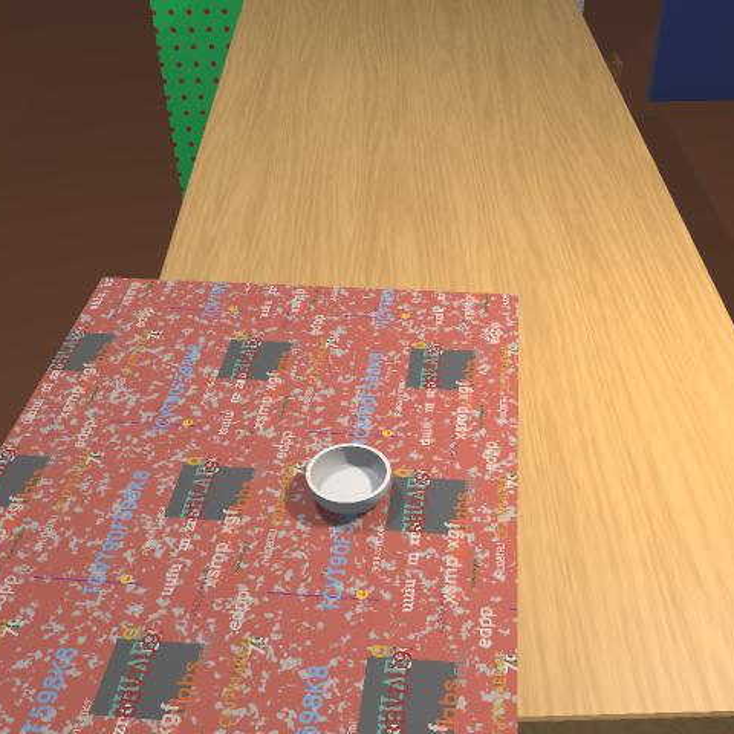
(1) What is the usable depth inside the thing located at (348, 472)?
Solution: Around 15 millimetres
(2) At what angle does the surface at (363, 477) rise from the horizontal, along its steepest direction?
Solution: Around 0 deg
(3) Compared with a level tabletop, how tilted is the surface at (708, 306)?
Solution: Around 0 deg
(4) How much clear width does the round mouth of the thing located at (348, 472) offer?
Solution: Around 53 millimetres
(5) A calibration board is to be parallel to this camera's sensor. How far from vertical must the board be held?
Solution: Around 38 deg
